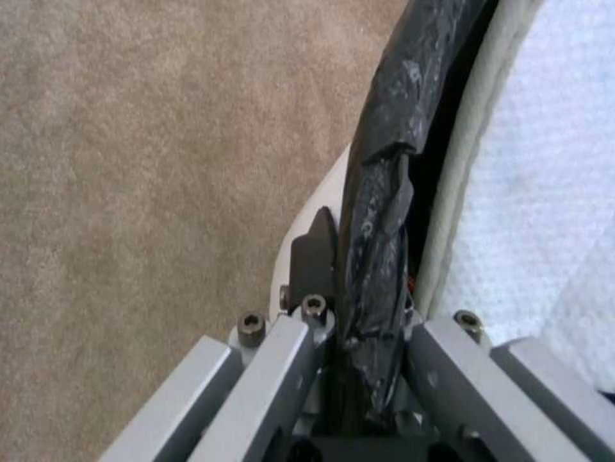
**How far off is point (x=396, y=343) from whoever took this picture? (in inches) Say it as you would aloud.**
Three inches.

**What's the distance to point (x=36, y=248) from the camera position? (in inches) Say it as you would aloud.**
Thirteen inches.

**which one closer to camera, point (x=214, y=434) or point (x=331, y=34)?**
Point (x=214, y=434).

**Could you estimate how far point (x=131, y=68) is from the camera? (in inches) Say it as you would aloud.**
Sixteen inches.

